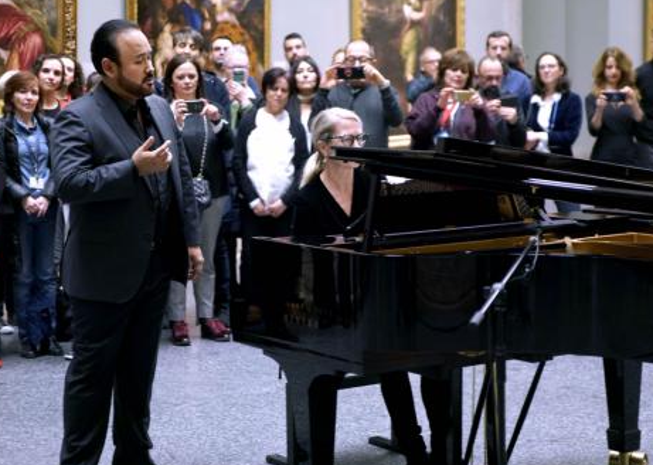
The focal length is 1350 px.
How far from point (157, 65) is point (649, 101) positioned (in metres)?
4.10

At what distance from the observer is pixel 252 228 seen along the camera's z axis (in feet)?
28.7

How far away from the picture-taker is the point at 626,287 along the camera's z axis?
4272mm

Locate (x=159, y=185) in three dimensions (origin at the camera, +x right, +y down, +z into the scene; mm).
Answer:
(-642, -182, 5186)

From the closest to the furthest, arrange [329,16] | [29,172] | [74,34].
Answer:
[29,172] → [74,34] → [329,16]

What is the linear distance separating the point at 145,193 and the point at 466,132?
445 centimetres

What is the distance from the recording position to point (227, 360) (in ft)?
26.5

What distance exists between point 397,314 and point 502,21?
10.5m

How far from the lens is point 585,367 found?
26.1ft

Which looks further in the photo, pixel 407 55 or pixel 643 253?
pixel 407 55

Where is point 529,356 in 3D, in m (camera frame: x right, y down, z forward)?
(0.69, 0.42, 4.62)

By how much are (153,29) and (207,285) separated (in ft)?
8.74

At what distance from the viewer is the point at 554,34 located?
15598 millimetres

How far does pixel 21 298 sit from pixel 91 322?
321 cm

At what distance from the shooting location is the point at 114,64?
16.6ft

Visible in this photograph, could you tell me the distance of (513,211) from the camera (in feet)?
18.1

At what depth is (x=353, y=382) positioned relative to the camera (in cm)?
551

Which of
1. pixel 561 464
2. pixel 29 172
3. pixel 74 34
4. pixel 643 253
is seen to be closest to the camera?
pixel 643 253

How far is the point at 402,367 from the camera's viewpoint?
472cm

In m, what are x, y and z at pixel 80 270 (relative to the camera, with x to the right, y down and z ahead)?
(-0.92, 0.14, 5.02)

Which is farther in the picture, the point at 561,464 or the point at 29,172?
the point at 29,172

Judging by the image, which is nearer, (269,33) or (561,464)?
(561,464)

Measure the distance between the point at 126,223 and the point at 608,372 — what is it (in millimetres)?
2099
